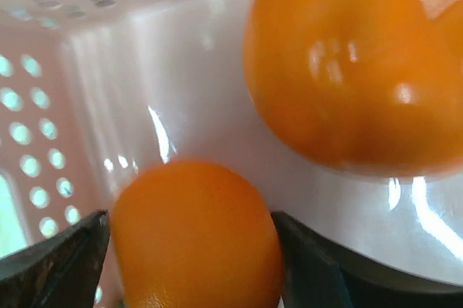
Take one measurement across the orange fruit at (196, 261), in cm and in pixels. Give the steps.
True size ≈ 5.8 cm
Opposite edges: (122, 276), (279, 245)
Size in pixels = √((279 - 122)² + (276 - 245)²) = 160 px
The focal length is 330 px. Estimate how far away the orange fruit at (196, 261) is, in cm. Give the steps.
Depth = focal length · true size / size in pixels = 330 · 5.8 / 160 = 12.0 cm
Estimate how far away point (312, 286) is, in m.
0.097
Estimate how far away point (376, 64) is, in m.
0.076
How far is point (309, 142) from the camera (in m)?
0.099
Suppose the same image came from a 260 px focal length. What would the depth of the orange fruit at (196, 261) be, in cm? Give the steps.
Depth = focal length · true size / size in pixels = 260 · 5.8 / 160 = 9.4 cm
